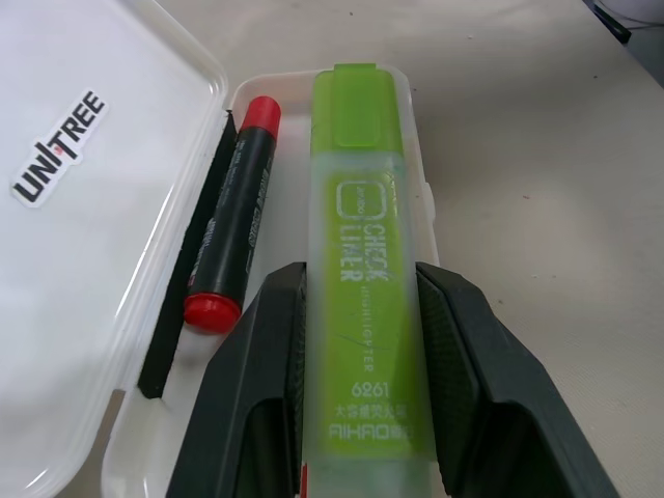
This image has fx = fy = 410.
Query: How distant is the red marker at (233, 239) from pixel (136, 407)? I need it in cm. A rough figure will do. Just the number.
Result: 6
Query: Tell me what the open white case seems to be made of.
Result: Smooth white plastic.
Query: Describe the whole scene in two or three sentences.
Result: A black two-fingered gripper holds a light-green highlighter above an open white case on a pale surface. A black marker with red ends lies inside the case, beside a black strip. The case's open lid, on the left, has a sticker reading "UNITREE".
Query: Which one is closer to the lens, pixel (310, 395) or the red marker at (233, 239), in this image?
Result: pixel (310, 395)
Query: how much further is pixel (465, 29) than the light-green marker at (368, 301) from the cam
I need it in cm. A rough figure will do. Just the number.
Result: 18
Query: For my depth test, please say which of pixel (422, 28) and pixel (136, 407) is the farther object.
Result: pixel (422, 28)
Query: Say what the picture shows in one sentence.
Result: The picture shows a black gripper holding a green highlighter over an open white case that contains a black and red marker.
